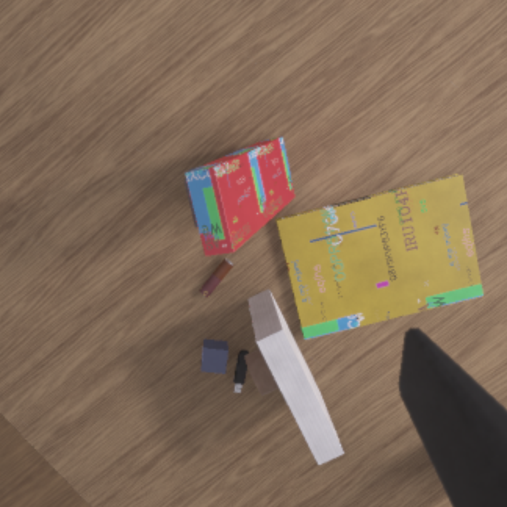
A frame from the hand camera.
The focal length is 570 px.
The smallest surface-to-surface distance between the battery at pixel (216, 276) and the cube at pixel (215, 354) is 56 millimeters.
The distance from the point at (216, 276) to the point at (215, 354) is 93 millimeters.
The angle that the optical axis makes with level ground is 76 degrees.
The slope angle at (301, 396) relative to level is 0 degrees.
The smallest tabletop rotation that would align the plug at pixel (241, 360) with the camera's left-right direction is 80 degrees.
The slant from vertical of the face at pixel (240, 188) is 22 degrees.
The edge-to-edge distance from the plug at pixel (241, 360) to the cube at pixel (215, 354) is 14 millimeters.
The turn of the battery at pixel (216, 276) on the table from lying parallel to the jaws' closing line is 52 degrees.
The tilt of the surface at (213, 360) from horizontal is 0 degrees.
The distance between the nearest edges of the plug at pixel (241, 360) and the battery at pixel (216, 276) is 80 millimeters.
